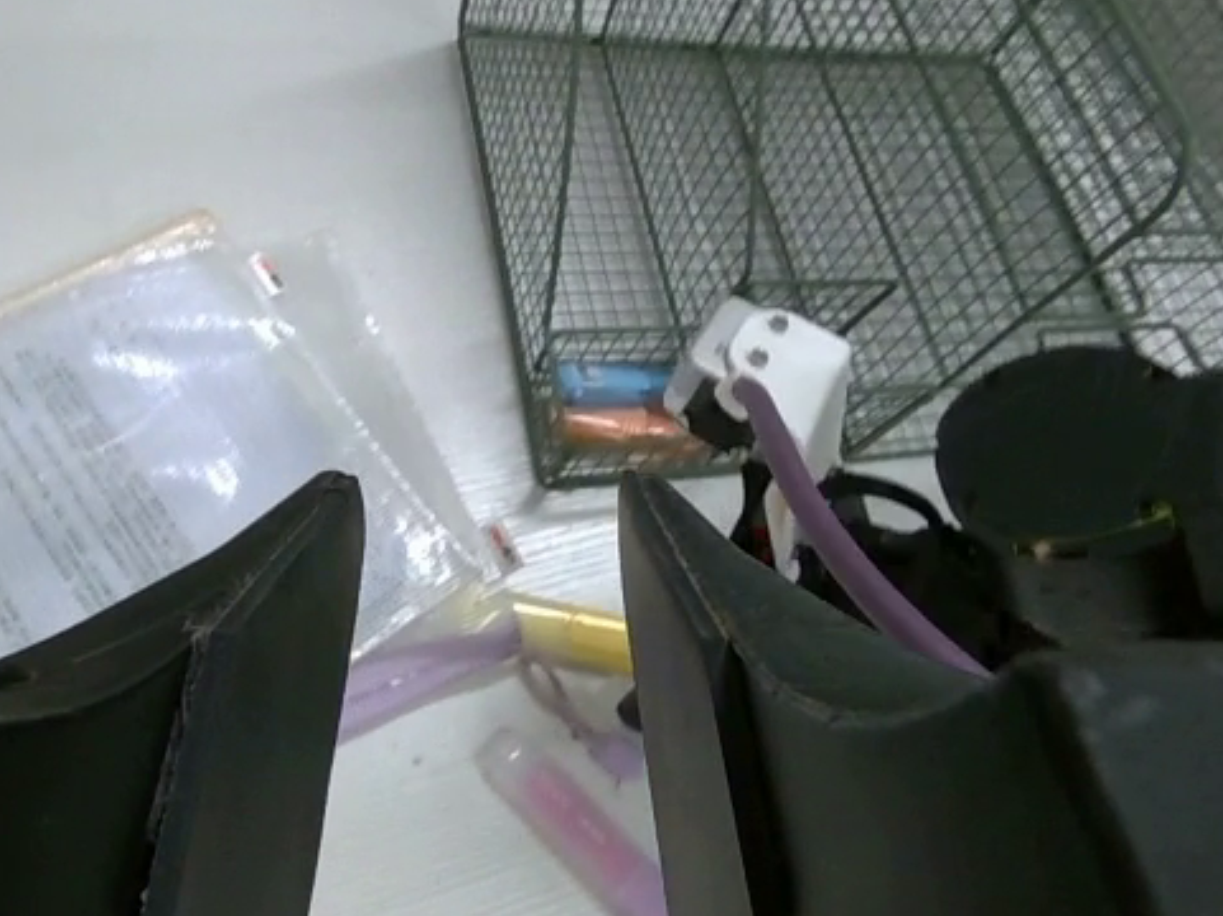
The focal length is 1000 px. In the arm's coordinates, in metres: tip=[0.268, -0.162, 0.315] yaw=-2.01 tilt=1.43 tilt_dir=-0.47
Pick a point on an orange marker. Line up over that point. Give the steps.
Orange marker: pixel (629, 428)
Where the gripper would land: (360, 795)
Gap right in the image ≈ 0.116 m
Gap up in the image ≈ 0.169 m
Image right, in the arm's axes = (cos(yaw), sin(yaw)) = (cos(-2.01), sin(-2.01)) = (-0.425, -0.905)
Image up, in the arm's axes = (-sin(yaw), cos(yaw)) = (0.905, -0.425)
Move = gap right × image right + gap up × image up = 0.116 × (-0.425, -0.905) + 0.169 × (0.905, -0.425) = (0.104, -0.177) m
Goal = tip + move = (0.268, -0.162) + (0.104, -0.177) = (0.372, -0.339) m
Distance to move = √(0.104² + (-0.177)²) = 0.205 m
Lined up already (within 0.02 m)? 0.205 ≥ 0.02, so no
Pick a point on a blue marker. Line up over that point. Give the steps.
Blue marker: pixel (606, 377)
Where the gripper would land: (360, 795)
Gap right in the image ≈ 0.103 m
Gap up in the image ≈ 0.192 m
Image right, in the arm's axes = (cos(yaw), sin(yaw)) = (cos(-2.01), sin(-2.01)) = (-0.425, -0.905)
Image up, in the arm's axes = (-sin(yaw), cos(yaw)) = (0.905, -0.425)
Move = gap right × image right + gap up × image up = 0.103 × (-0.425, -0.905) + 0.192 × (0.905, -0.425) = (0.130, -0.175) m
Goal = tip + move = (0.268, -0.162) + (0.130, -0.175) = (0.398, -0.337) m
Distance to move = √(0.130² + (-0.175)²) = 0.218 m
Lined up already (within 0.02 m)? 0.218 ≥ 0.02, so no
